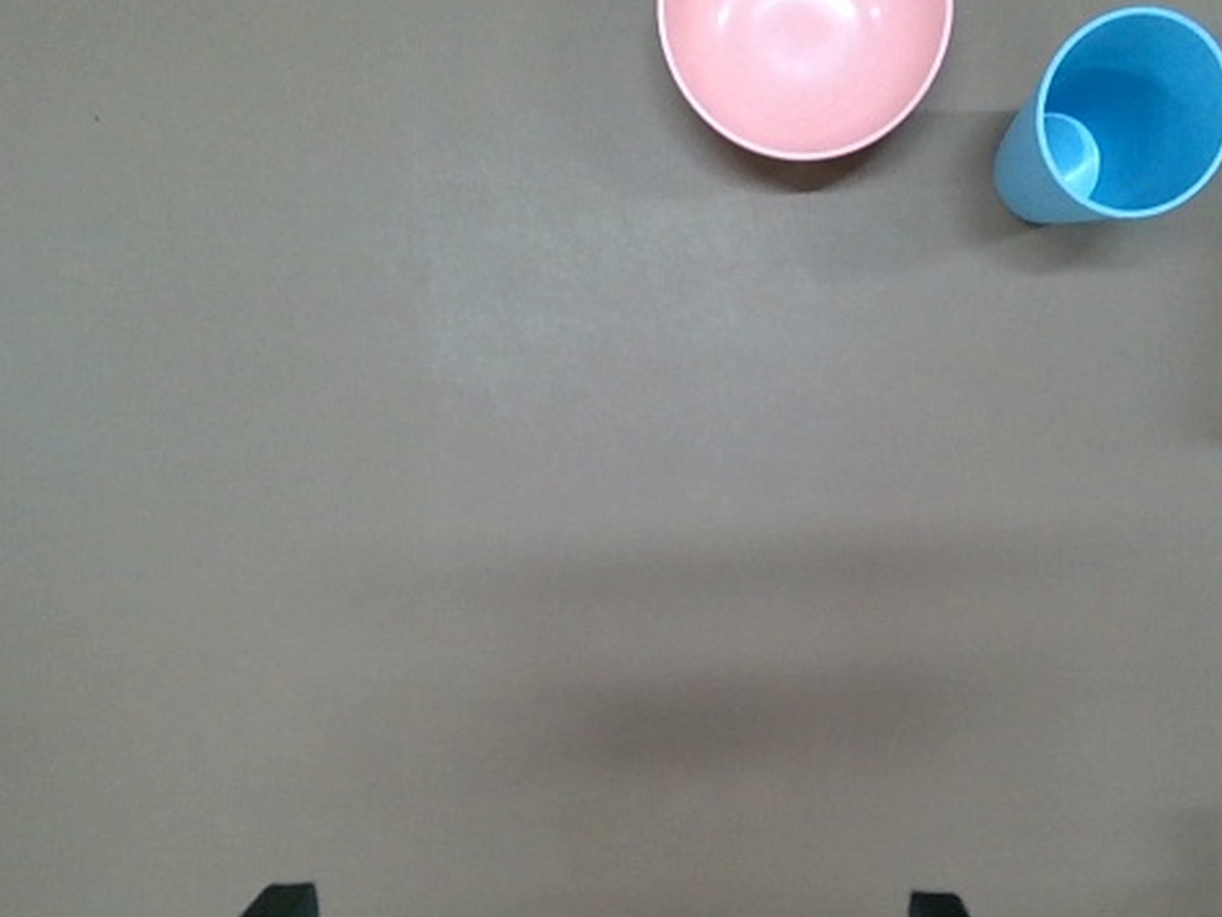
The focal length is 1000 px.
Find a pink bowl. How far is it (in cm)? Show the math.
Position in the image: (804, 34)
Edge pixels: (662, 42), (946, 42)
Size in pixels = 946 - 662 = 284 px
Physical size: about 13.3 cm
Depth = focal length * physical size / size in pixels = 1000 * 13.3 / 284 = 46.8 cm
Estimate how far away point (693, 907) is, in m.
0.58
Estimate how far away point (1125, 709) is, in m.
0.56
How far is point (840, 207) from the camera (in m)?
0.52
